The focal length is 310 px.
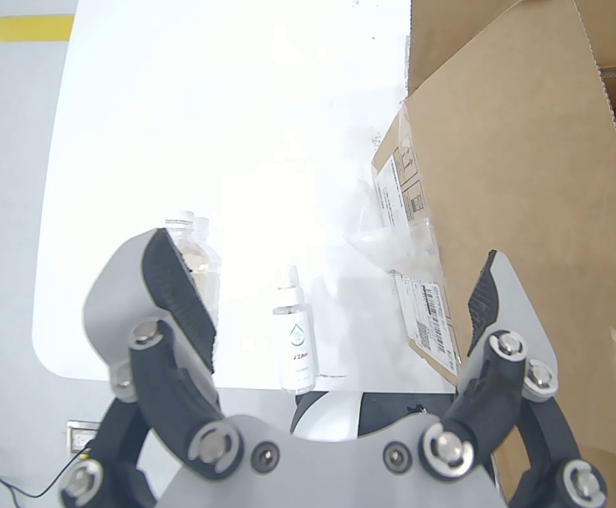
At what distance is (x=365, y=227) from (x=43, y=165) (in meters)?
1.135

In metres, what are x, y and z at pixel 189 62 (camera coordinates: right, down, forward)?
(-0.152, -0.244, 0.389)

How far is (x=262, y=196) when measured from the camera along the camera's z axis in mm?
385

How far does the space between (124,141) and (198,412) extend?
1.361ft

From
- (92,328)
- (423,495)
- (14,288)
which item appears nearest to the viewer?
(423,495)

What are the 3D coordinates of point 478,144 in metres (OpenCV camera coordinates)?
(0.100, -0.064, 0.169)

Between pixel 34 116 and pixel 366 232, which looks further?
pixel 34 116

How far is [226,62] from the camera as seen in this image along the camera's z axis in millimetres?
388

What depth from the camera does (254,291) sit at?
0.384m

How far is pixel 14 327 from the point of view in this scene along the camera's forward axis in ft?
3.239

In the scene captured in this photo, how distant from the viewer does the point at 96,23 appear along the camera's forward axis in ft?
1.285

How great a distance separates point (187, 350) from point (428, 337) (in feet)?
0.825

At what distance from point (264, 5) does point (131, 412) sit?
477mm

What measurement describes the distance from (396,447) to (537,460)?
4.1 cm

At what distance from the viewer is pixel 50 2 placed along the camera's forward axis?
1018 millimetres

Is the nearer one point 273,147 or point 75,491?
point 75,491

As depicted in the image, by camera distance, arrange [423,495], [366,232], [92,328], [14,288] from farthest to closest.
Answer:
[14,288] → [366,232] → [92,328] → [423,495]

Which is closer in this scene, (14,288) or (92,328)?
(92,328)

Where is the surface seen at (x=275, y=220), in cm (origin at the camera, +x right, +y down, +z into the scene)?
(-3.9, -4.2, 38.5)

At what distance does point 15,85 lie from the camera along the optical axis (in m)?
1.014

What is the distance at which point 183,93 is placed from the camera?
15.30 inches

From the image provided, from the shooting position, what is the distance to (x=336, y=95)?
15.15 inches

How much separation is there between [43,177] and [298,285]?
1.079 m
